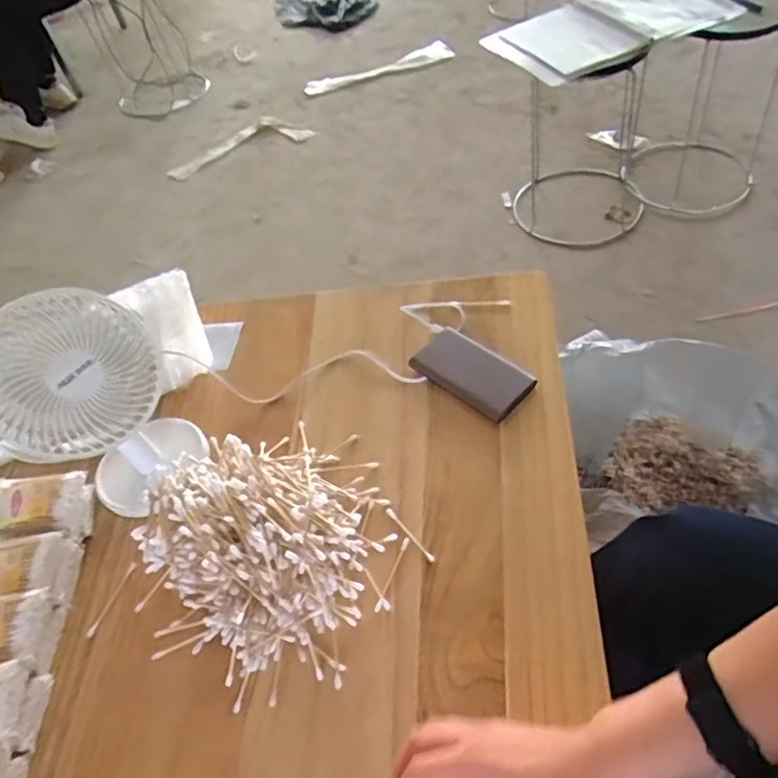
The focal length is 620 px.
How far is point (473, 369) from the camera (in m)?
0.67
